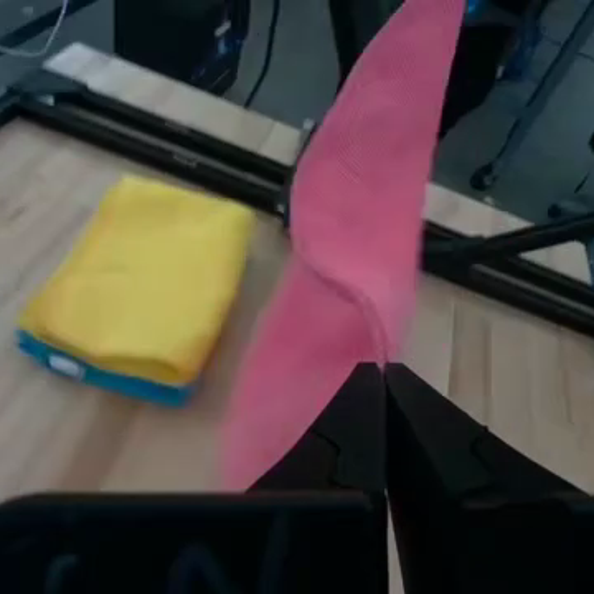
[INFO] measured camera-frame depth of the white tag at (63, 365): 40.2 cm.
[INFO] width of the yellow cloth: 13.9 cm.
